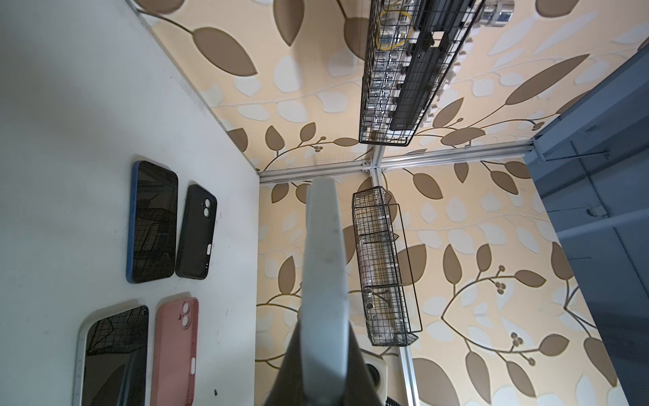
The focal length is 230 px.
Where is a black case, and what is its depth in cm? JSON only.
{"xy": [196, 232], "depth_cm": 40.1}
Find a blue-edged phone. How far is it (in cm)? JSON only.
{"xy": [152, 222], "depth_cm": 30.7}
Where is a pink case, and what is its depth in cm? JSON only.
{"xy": [176, 351], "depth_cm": 33.2}
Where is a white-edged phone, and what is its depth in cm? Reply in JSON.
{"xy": [112, 354], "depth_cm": 23.9}
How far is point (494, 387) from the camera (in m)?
0.589
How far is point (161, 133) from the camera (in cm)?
34.8
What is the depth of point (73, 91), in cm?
23.3
